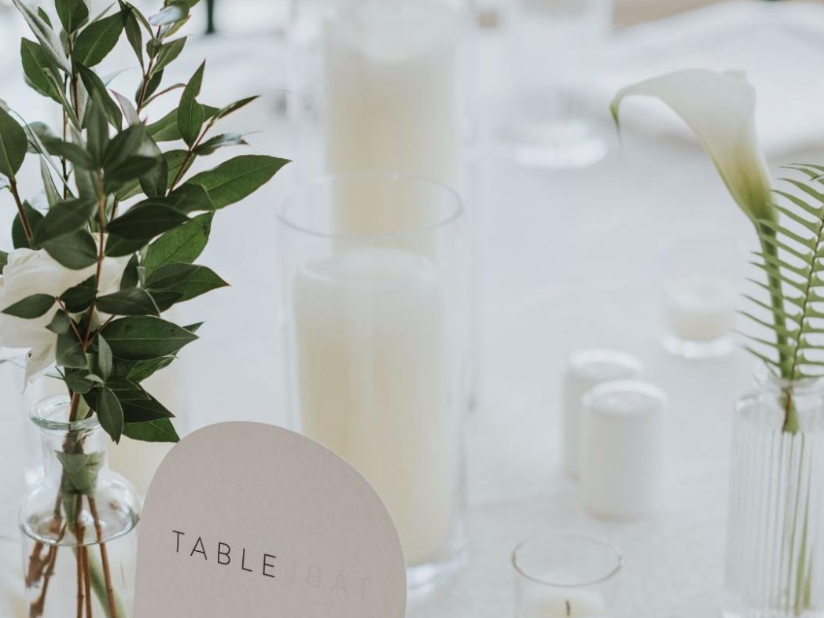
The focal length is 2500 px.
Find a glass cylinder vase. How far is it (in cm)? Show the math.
Location: (384, 346)
Endpoints: (352, 176), (431, 588)
Size in pixels = sqrt((431 - 352)**2 + (588 - 176)**2) = 420 px
Physical size ~ 17.3 cm
Distance from the camera = focal length * physical size / size in pixels = 2500 * 17.3 / 420 = 103.0 cm
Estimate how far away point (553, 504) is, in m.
1.14
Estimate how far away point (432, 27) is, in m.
1.13
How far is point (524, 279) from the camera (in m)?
1.40
